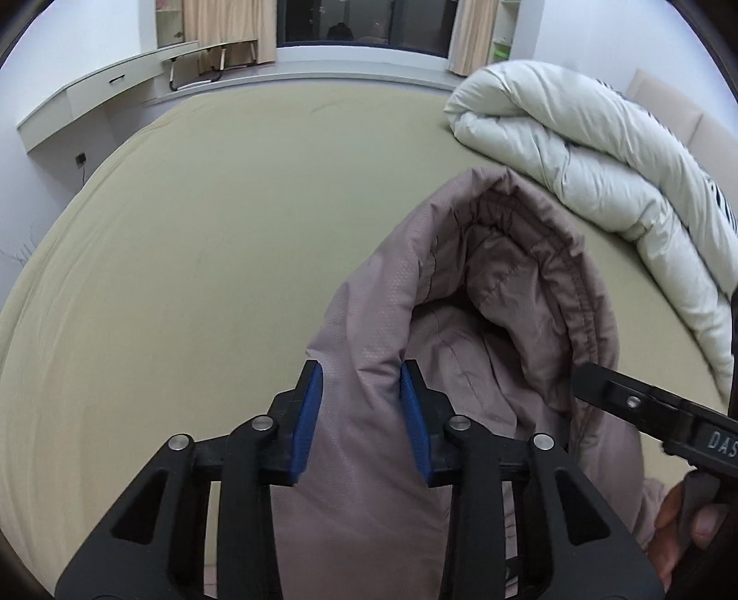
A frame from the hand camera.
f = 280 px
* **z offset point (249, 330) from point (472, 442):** 15.2 cm
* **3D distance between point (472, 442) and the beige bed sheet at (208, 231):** 32.3 cm
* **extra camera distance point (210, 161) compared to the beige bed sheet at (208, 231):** 10.3 cm
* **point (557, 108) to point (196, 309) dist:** 69.6 cm
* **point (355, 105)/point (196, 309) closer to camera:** point (196, 309)
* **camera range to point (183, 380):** 18.5 cm
